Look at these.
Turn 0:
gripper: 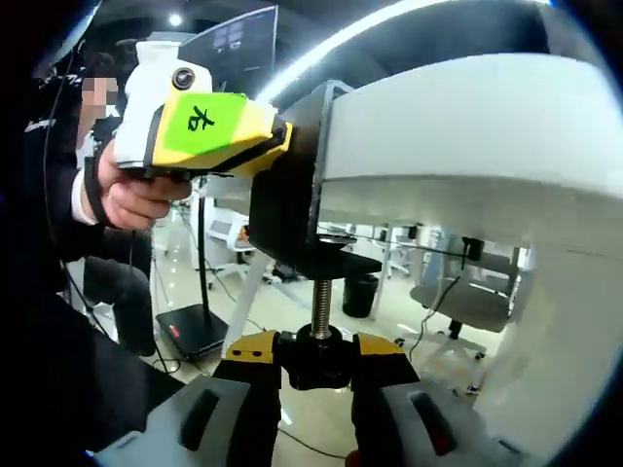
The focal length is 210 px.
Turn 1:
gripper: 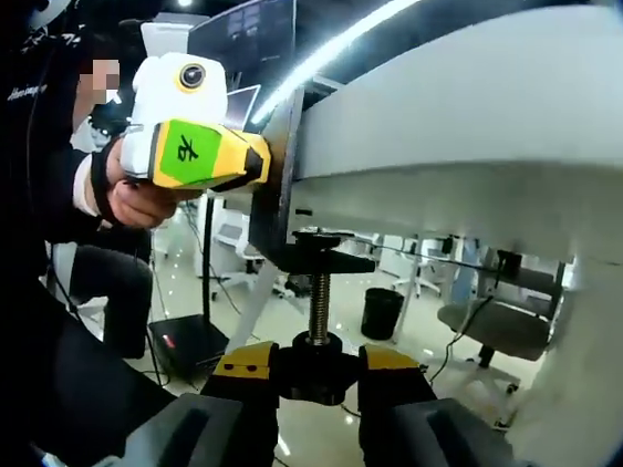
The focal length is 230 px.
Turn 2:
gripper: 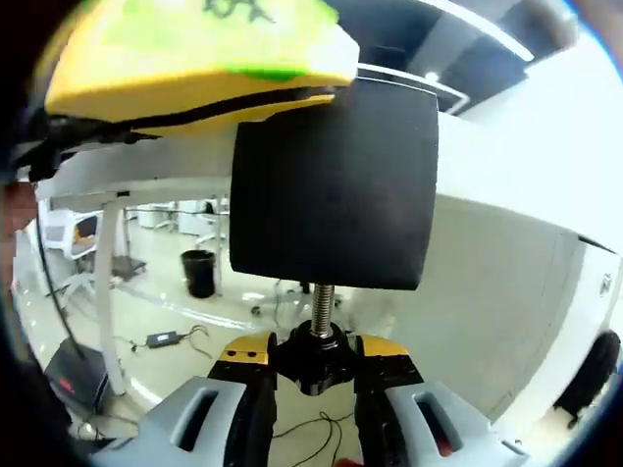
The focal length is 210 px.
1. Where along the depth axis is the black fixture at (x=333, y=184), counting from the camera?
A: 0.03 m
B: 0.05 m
B
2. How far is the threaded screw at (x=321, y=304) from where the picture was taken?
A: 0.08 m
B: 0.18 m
A
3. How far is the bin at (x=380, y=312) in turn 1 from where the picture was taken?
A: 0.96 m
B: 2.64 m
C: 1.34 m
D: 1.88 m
C
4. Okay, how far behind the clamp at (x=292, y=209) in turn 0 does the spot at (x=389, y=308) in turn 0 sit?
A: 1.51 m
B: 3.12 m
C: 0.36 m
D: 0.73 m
A
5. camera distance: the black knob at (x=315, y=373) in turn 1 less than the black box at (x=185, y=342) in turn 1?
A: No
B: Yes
B
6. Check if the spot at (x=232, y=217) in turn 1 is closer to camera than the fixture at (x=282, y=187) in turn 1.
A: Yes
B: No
B
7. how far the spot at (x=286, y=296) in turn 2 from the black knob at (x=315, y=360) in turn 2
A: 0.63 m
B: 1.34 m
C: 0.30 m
B
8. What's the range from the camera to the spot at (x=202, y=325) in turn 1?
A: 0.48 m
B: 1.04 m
B
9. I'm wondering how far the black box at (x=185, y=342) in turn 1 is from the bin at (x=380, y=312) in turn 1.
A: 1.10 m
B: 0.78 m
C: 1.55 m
A
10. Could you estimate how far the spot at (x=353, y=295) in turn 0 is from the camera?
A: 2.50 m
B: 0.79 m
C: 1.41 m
C
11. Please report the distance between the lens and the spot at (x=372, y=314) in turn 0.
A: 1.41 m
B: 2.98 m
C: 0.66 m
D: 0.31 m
A
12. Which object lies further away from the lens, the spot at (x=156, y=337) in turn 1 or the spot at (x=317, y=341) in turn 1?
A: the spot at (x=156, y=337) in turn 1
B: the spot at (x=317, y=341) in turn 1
A
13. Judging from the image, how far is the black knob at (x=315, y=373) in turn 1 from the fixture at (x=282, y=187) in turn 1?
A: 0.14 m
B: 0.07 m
B
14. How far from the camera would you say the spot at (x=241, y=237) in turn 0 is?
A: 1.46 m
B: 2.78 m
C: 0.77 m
A
